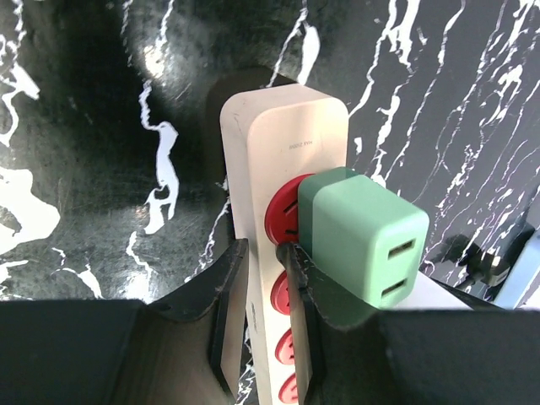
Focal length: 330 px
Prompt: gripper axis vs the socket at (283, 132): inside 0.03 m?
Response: No

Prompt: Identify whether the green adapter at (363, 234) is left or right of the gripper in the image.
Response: right

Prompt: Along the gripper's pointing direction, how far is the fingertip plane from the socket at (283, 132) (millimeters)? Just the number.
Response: 16

